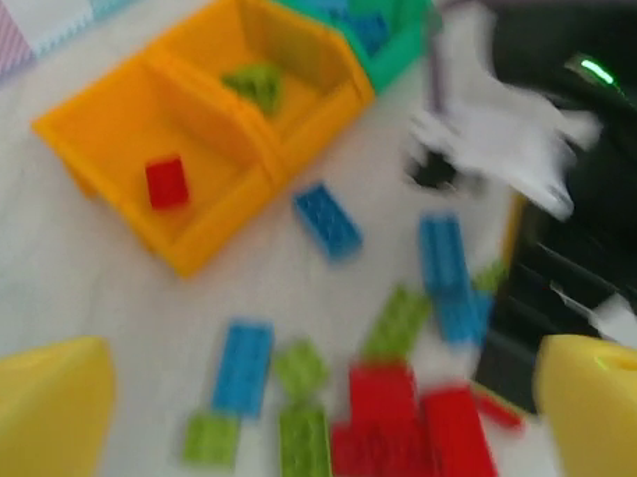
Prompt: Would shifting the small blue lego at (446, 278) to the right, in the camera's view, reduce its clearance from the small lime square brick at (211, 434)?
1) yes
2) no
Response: 2

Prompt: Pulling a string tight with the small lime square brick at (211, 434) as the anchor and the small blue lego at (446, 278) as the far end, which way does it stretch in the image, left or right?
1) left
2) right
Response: 2

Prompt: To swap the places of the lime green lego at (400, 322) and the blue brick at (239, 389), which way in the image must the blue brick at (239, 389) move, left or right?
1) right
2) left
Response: 1

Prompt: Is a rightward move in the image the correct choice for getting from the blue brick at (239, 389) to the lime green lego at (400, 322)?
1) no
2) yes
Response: 2

